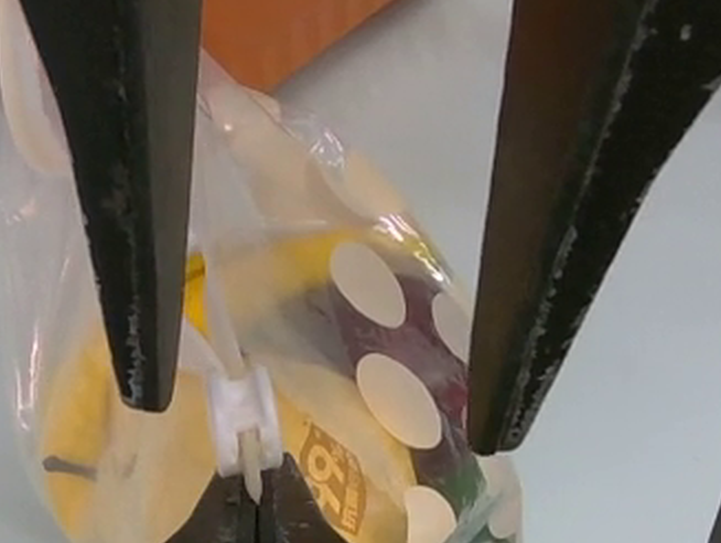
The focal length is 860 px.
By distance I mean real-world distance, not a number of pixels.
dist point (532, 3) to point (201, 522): 3 inches.
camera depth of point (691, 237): 16 inches.
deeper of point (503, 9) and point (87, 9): Point (503, 9).
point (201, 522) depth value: 4 inches.
